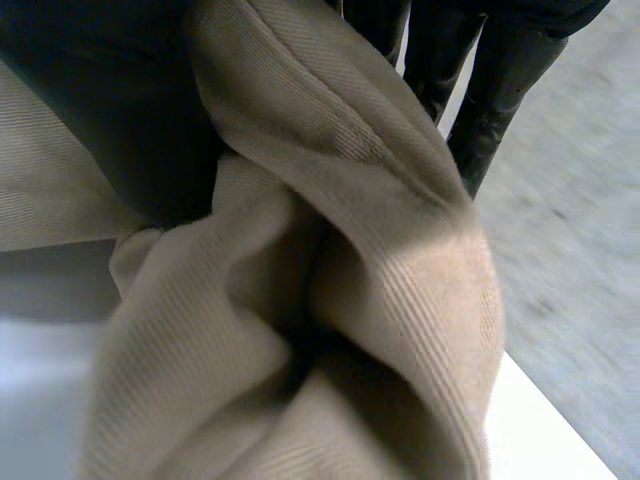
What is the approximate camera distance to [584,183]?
48.4cm

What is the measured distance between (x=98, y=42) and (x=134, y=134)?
0.014 m

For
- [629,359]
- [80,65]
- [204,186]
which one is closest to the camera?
[80,65]

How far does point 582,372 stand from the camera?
46.7cm

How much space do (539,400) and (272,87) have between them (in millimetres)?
518

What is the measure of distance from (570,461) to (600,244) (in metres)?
0.250

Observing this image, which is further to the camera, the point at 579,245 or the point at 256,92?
the point at 579,245

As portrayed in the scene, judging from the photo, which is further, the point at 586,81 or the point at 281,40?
the point at 586,81

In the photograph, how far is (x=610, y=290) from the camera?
1.510ft

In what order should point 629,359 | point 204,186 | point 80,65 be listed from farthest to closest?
point 629,359 → point 204,186 → point 80,65

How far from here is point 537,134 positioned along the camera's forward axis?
517 mm

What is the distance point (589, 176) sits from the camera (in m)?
0.482

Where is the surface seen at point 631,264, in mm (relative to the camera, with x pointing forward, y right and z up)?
(451, 365, -32)

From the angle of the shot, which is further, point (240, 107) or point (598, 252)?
point (598, 252)

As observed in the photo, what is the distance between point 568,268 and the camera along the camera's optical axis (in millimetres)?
485

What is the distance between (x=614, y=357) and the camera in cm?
45.2

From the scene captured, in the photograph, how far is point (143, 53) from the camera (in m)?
0.053

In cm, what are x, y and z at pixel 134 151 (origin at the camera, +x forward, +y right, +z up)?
(6.3, -2.9, 1.4)

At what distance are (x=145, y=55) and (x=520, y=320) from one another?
55.4 centimetres

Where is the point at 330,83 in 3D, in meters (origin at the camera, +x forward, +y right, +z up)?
(0.057, 0.002, 0.022)

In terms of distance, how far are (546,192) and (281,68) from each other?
1.779 feet

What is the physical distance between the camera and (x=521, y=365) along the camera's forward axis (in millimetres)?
501

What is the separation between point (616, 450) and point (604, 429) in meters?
0.022
